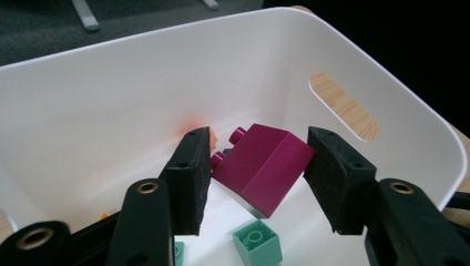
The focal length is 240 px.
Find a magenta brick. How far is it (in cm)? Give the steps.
Pixel: (261, 166)
Edges: (236, 193), (283, 130)
Apparent size = sqrt((283 - 236)^2 + (193 - 130)^2) = 79 px
Actual size: about 3.0 cm
Depth = focal length * actual size / apparent size = 240 * 3.0 / 79 = 9.1 cm
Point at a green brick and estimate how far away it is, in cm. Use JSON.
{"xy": [257, 242], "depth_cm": 20.9}
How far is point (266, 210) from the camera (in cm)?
9.0
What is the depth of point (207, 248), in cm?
22.4
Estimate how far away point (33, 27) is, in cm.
123.9
